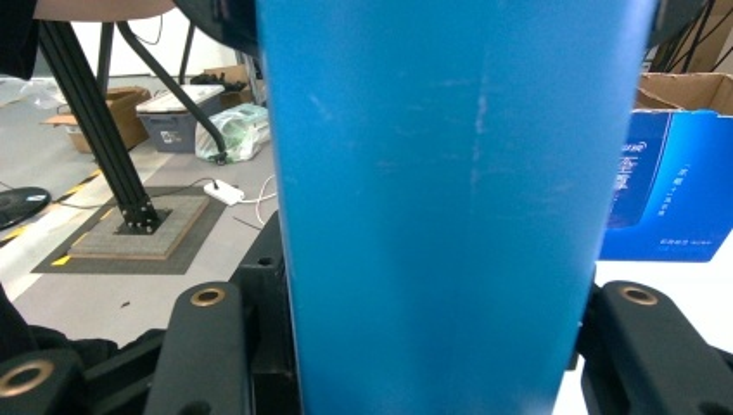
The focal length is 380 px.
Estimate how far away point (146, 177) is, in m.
2.06
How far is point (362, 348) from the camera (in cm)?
6.5
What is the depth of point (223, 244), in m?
1.55
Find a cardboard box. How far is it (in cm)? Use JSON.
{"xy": [669, 218], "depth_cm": 35.3}
